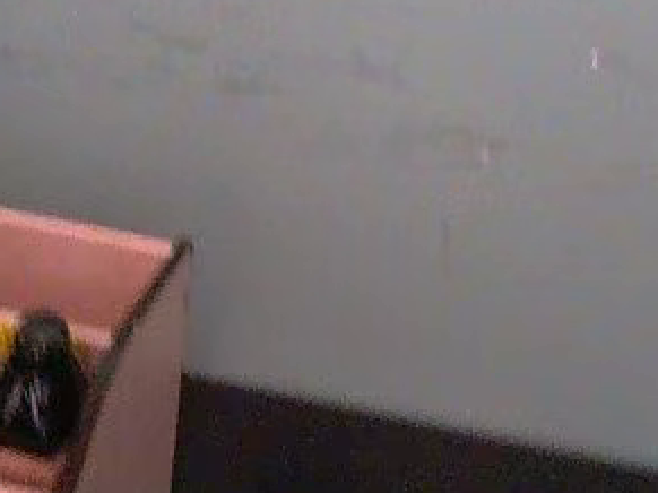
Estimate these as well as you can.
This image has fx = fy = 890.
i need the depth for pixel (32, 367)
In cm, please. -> 26cm.
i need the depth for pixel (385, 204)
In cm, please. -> 45cm.
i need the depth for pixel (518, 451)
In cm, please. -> 48cm.
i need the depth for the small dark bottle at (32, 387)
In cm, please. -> 26cm.
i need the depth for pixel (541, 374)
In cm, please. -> 48cm.
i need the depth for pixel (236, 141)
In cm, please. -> 45cm.
